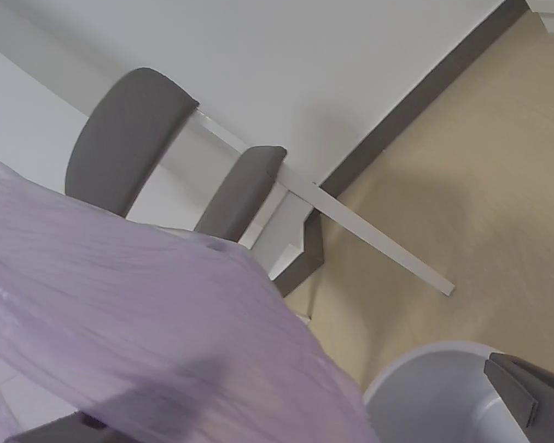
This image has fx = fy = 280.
- the point at (175, 194) vs the point at (385, 281) closest: the point at (385, 281)
- the point at (524, 146)/the point at (531, 348) farther from lens: the point at (524, 146)
- estimated depth of the point at (413, 420): 28.7 cm
- the point at (419, 344) distance to camera: 48.6 cm
- estimated depth of the point at (433, 329): 47.7 cm
